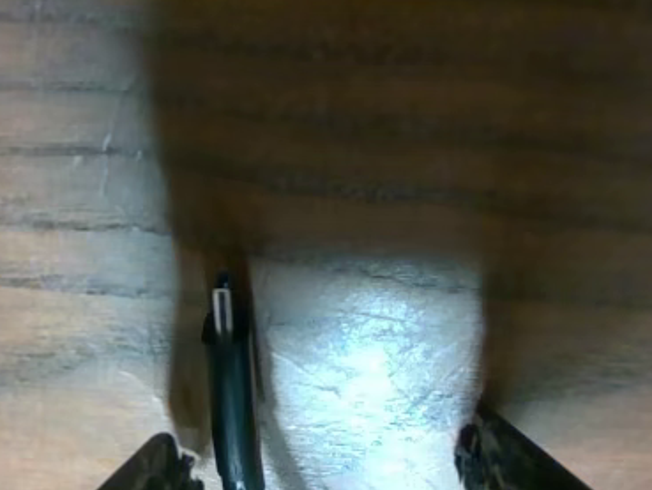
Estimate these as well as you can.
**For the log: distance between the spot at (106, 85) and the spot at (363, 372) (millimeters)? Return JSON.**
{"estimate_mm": 55}

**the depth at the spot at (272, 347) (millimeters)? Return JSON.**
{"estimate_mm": 88}

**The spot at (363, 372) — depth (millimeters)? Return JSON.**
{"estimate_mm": 90}

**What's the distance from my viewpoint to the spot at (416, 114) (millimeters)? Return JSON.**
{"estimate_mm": 70}

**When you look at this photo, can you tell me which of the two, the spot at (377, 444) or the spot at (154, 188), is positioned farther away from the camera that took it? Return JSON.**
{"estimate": "spot at (377, 444)"}

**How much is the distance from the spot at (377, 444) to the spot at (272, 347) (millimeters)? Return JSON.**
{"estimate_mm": 27}

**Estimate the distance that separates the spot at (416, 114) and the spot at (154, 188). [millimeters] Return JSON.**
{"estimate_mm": 35}

